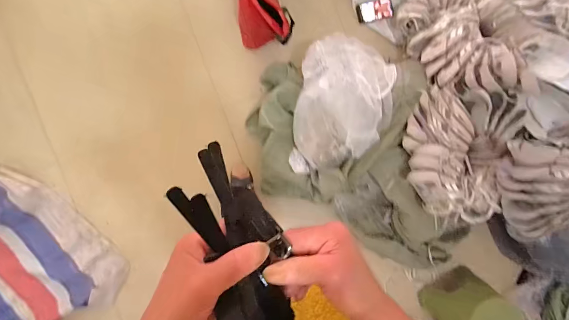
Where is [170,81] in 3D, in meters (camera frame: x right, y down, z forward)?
(-0.455, -0.315, 1.191)

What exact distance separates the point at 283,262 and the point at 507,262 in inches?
61.63

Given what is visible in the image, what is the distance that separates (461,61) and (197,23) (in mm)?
1001

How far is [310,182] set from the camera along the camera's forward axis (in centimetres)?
111.1

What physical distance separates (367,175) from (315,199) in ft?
0.691

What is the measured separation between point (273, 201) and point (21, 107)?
937 millimetres

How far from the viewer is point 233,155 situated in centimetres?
119.4

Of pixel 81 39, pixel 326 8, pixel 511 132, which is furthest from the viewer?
pixel 326 8

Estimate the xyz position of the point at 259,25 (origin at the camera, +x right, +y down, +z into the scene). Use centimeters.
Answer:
(-8.8, -48.4, 105.9)

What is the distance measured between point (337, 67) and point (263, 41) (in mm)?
321

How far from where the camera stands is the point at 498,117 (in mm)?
958

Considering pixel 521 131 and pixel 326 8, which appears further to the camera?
pixel 326 8

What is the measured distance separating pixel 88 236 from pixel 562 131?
1671 mm

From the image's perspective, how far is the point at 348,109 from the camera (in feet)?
3.165

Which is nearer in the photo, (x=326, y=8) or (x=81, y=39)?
(x=81, y=39)

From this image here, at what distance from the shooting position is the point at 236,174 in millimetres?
1105

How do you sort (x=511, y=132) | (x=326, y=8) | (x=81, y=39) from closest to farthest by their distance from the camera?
(x=511, y=132), (x=81, y=39), (x=326, y=8)

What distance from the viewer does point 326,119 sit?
3.338 ft

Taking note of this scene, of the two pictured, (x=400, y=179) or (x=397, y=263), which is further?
(x=397, y=263)

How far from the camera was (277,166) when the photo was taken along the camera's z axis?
1.131m

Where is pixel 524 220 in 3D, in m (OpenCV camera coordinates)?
(0.822, 0.206, 0.999)

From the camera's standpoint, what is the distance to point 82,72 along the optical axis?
1.112m

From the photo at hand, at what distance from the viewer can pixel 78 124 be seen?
1.120m
